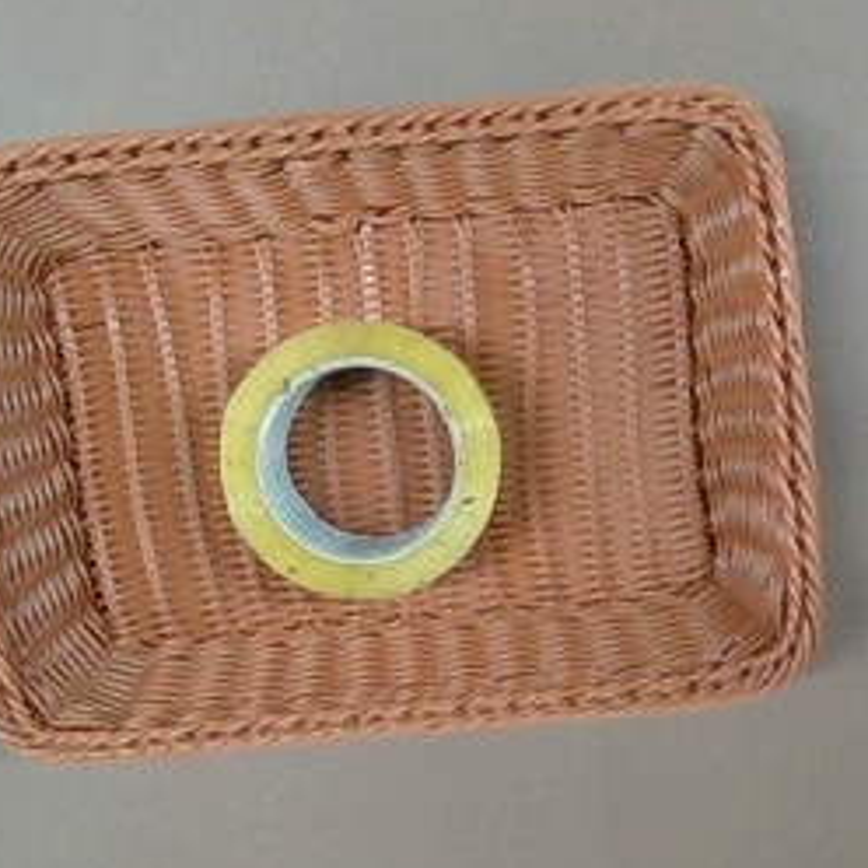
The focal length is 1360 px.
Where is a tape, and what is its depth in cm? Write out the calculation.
Pixel: (320, 554)
Endpoints: (222, 460), (498, 460)
Size in pixels = 498 - 222 = 276 px
Actual size ≈ 11.0 cm
Distance = focal length * actual size / size in pixels = 1360 * 11.0 / 276 = 54.2 cm
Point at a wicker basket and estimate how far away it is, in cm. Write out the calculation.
Pixel: (589, 239)
Endpoints: (337, 118), (393, 728)
Size in pixels = sqrt((393 - 337)^2 + (728 - 118)^2) = 613 px
Actual size ≈ 24.1 cm
Distance = focal length * actual size / size in pixels = 1360 * 24.1 / 613 = 53.5 cm
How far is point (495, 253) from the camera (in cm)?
58.2
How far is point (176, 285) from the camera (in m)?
0.581
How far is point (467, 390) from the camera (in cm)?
54.0
